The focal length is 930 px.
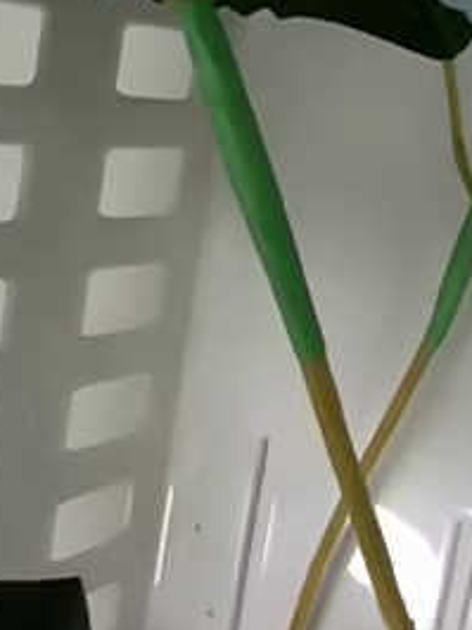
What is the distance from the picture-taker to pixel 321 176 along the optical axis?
7.80 inches

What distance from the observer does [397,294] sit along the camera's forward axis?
0.628ft

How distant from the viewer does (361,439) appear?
0.660 feet

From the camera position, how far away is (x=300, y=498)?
21.4cm

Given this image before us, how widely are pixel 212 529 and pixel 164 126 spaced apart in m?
0.10

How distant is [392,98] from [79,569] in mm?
127

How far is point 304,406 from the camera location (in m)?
0.21

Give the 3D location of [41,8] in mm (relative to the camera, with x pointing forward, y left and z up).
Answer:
(170, 37, 57)

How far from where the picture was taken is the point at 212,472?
0.23 meters

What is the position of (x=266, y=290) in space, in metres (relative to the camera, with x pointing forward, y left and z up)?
(0.212, -0.007, 0.006)

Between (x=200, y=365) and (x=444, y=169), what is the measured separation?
0.08 m

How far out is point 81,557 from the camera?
0.739ft

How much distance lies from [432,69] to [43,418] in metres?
0.11

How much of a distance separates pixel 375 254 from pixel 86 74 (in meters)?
0.07

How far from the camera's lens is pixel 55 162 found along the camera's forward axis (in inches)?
7.25

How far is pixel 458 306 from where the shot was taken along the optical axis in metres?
0.18

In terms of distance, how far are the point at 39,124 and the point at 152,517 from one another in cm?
10.4

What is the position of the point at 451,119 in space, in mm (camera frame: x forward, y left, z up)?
(176, -42, 38)
